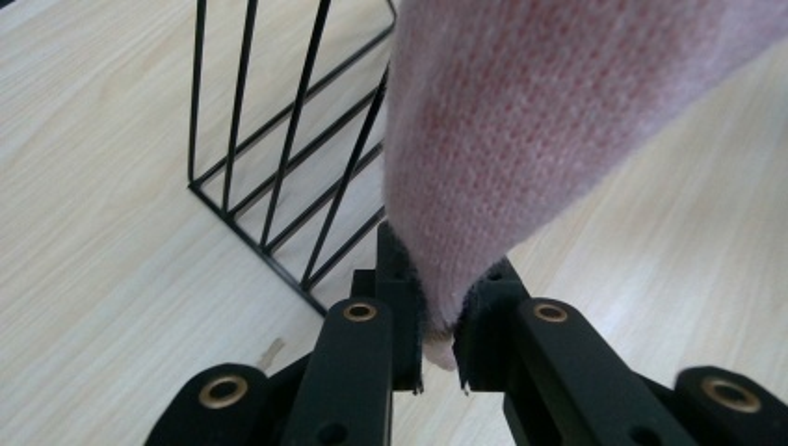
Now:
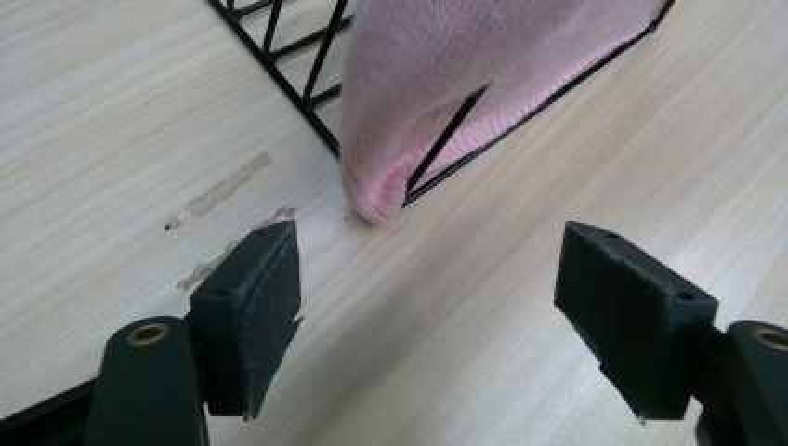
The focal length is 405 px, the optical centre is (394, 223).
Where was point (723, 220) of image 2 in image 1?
[645, 313]
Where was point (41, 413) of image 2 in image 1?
on the gripper
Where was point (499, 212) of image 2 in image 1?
hidden
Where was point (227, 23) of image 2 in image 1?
[222, 220]
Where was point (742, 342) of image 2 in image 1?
on the gripper
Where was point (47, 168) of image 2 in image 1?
[107, 391]
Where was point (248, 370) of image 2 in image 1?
on the gripper
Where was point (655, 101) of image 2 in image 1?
[580, 215]
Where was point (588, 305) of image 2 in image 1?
on the gripper
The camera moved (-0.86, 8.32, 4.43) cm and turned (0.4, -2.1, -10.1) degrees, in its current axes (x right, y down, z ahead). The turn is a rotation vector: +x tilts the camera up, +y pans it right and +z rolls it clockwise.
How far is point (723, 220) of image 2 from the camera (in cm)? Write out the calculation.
Match in image 1: (645, 313)
Lens distortion: small
Without the rotation = (645, 313) rotated by (-0.4, 2.1, 10.1) degrees = (646, 363)
Disparity in y = 363 - 220 = 143 px
Pixels from centre = 363 - 223 = 140 px
Depth = (focal length * move down - pixels from centre * move ahead) / disparity = (405 * 8.32 - 140 * 4.43) / 143 = (3369.6 - 620.2) / 143 = 2749.4 / 143 = 19.2 cm
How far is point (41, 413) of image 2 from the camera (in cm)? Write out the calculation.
Match in image 1: it moves with the camera, so can't triangulate
Estimated depth ~ 5.8 cm
